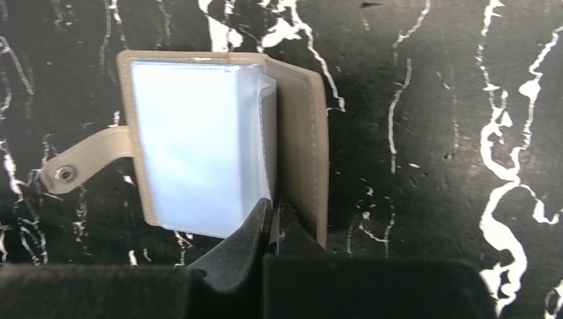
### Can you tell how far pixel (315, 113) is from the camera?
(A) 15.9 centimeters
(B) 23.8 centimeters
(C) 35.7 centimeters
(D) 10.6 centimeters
A

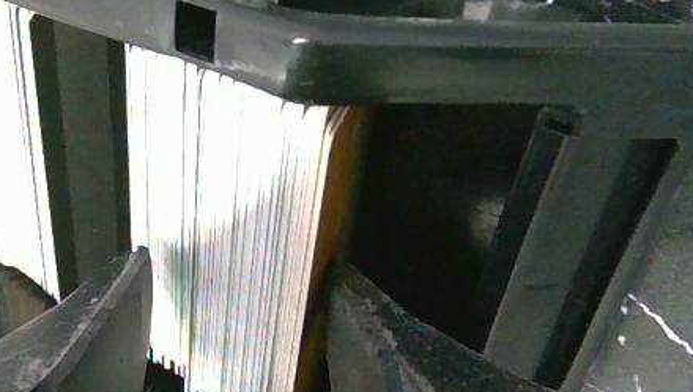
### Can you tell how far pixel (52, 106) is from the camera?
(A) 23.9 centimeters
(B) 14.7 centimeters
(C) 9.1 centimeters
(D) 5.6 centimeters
B

